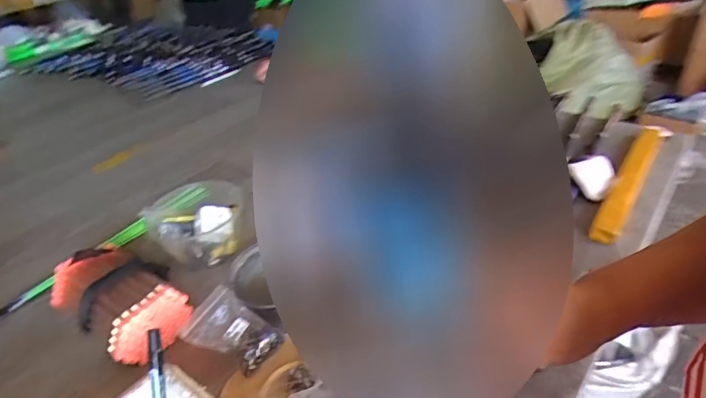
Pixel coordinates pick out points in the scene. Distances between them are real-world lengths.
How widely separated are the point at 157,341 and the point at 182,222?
332 mm

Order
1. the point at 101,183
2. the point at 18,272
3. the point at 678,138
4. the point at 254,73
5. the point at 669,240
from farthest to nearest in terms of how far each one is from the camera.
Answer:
1. the point at 254,73
2. the point at 101,183
3. the point at 678,138
4. the point at 18,272
5. the point at 669,240

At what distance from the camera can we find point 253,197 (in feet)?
2.972

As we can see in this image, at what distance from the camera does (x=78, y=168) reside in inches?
44.53

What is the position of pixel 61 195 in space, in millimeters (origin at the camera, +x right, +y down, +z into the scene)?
(-737, -8, 1105)

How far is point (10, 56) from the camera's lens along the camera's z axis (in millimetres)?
2120

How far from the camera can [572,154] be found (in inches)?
35.21

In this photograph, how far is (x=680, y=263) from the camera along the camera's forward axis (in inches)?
13.22

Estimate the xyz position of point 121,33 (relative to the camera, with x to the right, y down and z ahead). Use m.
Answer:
(-1.199, -0.854, 2.258)

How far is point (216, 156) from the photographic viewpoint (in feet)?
3.354

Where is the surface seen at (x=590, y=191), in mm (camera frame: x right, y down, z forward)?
(423, -13, 777)

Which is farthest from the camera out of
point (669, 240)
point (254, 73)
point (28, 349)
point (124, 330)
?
point (254, 73)

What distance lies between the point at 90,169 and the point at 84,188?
0.050m

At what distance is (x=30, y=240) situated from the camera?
33.90 inches

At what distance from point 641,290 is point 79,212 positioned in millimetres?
1200

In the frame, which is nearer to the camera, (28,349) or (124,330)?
(124,330)

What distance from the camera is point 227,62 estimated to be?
1.663 meters

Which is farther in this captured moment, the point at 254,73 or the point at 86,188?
the point at 254,73

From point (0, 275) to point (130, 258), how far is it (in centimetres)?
33.0

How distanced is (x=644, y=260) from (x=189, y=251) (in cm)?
63.0

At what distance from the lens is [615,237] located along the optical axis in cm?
69.3

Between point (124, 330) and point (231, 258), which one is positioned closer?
point (124, 330)

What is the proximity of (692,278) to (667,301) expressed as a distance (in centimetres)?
2.5
